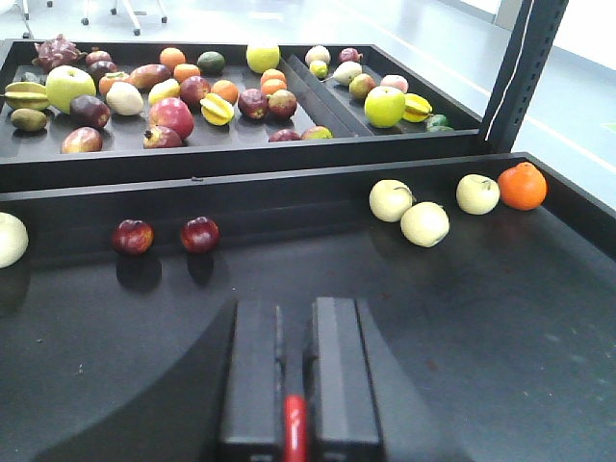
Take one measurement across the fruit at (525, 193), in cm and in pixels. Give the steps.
Actual size: about 9.1 cm
Edges: (513, 167), (532, 208)
Size in pixels = sqrt((532 - 513)^2 + (208 - 167)^2) = 45 px
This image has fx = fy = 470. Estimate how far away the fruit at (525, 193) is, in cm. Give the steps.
Depth = focal length * actual size / size in pixels = 470 * 9.1 / 45 = 95.0 cm
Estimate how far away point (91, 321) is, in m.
0.66
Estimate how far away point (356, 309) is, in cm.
11.0
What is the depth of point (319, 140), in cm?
101.1
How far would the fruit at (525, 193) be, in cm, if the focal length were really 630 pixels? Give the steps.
Depth = focal length * actual size / size in pixels = 630 * 9.1 / 45 = 127.4 cm
